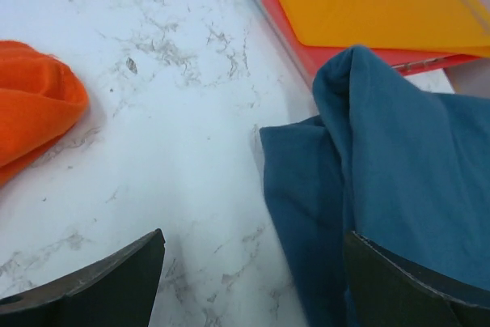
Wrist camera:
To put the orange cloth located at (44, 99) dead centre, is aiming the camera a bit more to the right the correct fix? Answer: no
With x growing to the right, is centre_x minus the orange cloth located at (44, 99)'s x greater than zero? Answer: yes
